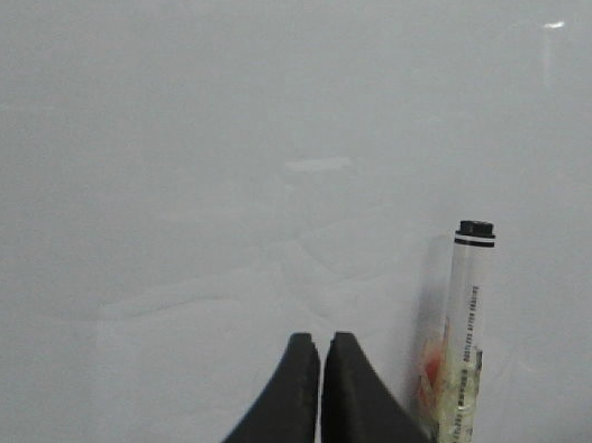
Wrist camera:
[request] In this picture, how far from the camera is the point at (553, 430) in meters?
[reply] 0.274 m
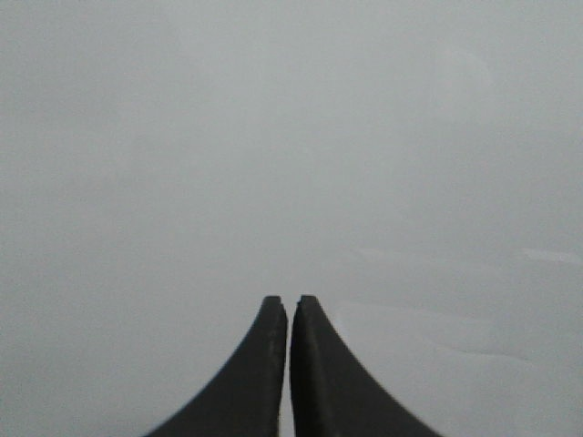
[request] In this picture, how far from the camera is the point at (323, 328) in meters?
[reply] 0.095 m
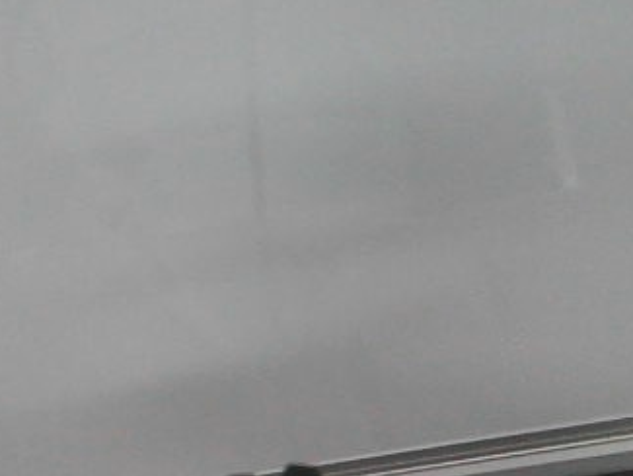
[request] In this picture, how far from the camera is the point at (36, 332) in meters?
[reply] 0.276 m
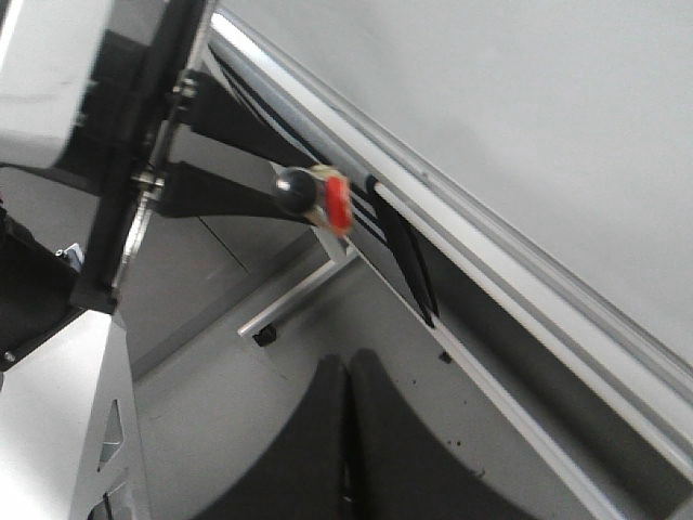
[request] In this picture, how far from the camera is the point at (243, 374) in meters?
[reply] 1.267 m
